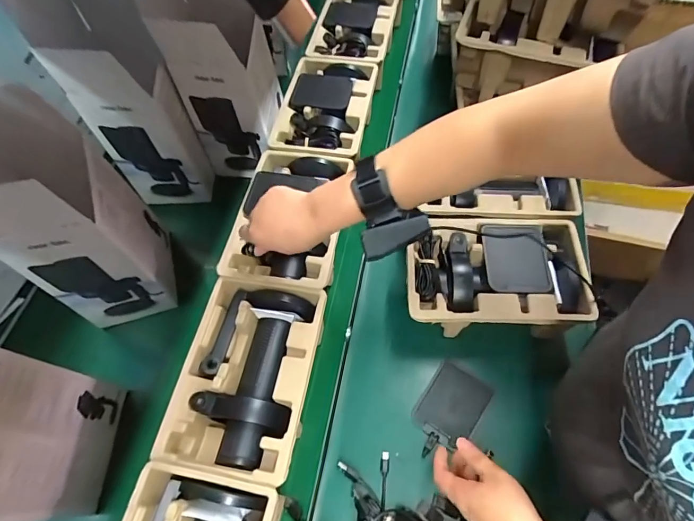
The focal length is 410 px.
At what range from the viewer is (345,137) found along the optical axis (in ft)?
2.154

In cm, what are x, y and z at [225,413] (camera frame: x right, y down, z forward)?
(-13.7, 17.3, 47.3)

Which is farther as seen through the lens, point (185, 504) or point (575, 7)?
point (575, 7)

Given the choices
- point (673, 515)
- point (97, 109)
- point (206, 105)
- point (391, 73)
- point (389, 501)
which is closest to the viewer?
point (673, 515)

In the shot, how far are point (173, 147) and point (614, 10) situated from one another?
630 mm

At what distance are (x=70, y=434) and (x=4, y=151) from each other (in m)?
0.349

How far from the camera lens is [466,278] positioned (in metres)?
0.536

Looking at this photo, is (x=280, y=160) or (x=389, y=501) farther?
(x=280, y=160)

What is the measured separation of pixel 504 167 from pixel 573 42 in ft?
1.305

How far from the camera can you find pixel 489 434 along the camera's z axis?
530 mm

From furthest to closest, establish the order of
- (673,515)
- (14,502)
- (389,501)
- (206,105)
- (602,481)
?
(206,105) → (389,501) → (14,502) → (602,481) → (673,515)

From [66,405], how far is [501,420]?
52.5cm

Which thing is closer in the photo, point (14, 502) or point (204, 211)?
point (14, 502)

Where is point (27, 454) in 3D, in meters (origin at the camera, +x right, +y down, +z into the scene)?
(-0.317, 0.192, 0.427)

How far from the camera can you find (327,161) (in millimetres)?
633

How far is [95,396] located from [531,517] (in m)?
0.506

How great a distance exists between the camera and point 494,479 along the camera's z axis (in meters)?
0.390

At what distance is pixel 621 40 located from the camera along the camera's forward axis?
54.7 centimetres

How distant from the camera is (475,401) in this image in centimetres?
56.9

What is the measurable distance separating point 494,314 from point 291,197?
275 mm

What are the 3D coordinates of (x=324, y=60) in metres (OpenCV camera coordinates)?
(-0.040, -0.376, 0.771)

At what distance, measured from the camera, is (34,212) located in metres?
0.575

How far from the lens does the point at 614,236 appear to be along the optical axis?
1072 mm
